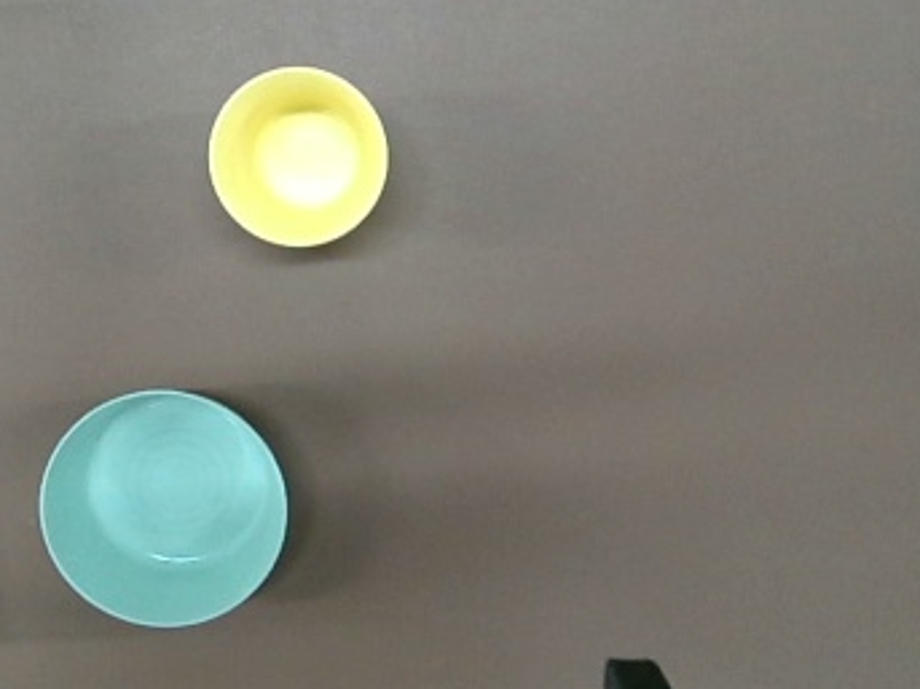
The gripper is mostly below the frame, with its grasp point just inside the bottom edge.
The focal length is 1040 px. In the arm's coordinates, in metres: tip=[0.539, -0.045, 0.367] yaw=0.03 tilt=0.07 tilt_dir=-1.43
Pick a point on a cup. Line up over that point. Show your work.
Cup: at (296, 159)
Where the gripper would land: (342, 291)
Error right in the picture ~ -0.021 m
Error up in the picture ~ 0.068 m
Picture right, in the arm's axes = (cos(yaw), sin(yaw)) = (cos(0.03), sin(0.03)) = (1.000, 0.030)
Picture up, in the arm's axes = (-sin(yaw), cos(yaw)) = (-0.030, 1.000)
Move = error right * picture right + error up * picture up = -0.021 * (1.000, 0.030) + 0.068 * (-0.030, 1.000) = (-0.023, 0.067) m
Target = tip + move = (0.539, -0.045) + (-0.023, 0.067) = (0.516, 0.022) m
Distance to move = sqrt((-0.023)**2 + 0.067**2) = 0.071 m
Lined up before the move (within 0.02 m)? 0.071 >= 0.02, so no
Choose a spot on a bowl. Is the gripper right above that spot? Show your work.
Bowl: at (162, 508)
Where the gripper would land: (342, 291)
Error right in the picture ~ -0.098 m
Error up in the picture ~ -0.114 m
Picture right, in the arm's axes = (cos(yaw), sin(yaw)) = (cos(0.03), sin(0.03)) = (1.000, 0.030)
Picture up, in the arm's axes = (-sin(yaw), cos(yaw)) = (-0.030, 1.000)
Move = error right * picture right + error up * picture up = -0.098 * (1.000, 0.030) + (-0.114) * (-0.030, 1.000) = (-0.095, -0.117) m
Target = tip + move = (0.539, -0.045) + (-0.095, -0.117) = (0.444, -0.162) m
Distance to move = sqrt((-0.095)**2 + (-0.117)**2) = 0.151 m
Lined up (within 0.02 m)? 0.151 >= 0.02, so no
